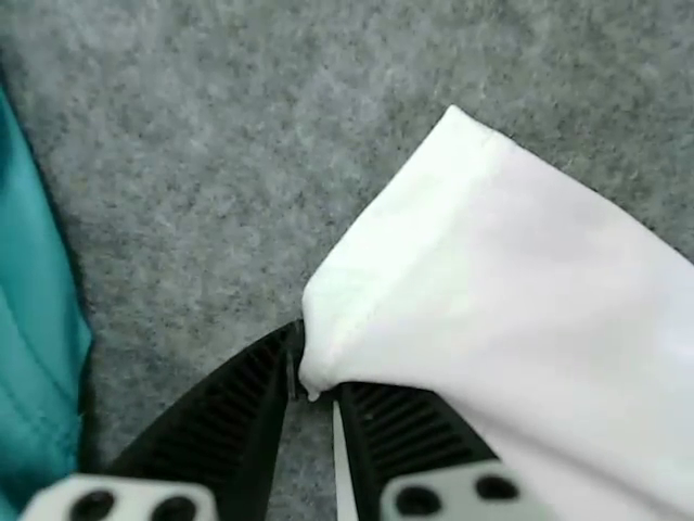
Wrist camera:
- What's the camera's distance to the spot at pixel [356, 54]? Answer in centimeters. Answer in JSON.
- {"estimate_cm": 12.1}
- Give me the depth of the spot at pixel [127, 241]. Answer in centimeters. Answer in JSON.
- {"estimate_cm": 12.3}
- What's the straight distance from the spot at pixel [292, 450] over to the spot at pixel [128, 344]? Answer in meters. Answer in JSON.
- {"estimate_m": 0.050}
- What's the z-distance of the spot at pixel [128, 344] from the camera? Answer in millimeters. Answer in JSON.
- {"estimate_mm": 126}
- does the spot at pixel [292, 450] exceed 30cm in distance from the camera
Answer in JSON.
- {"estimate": false}
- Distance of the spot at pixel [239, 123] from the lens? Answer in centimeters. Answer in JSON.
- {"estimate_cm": 12.2}
